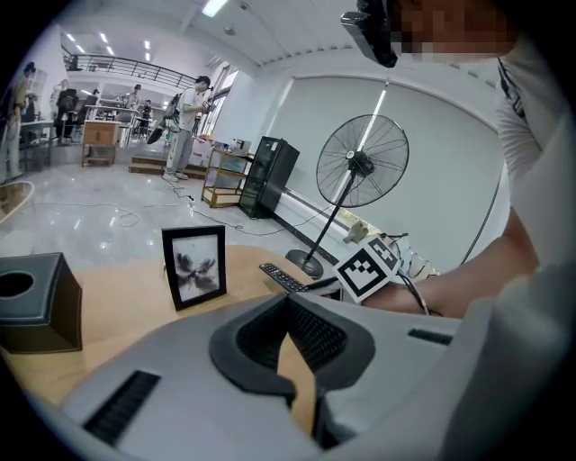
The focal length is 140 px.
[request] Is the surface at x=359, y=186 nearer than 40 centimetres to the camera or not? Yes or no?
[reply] no
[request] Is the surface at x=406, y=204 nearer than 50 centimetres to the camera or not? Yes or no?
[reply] no
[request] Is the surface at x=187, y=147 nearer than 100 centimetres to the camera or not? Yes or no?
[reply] no
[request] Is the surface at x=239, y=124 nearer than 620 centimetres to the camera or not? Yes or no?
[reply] yes
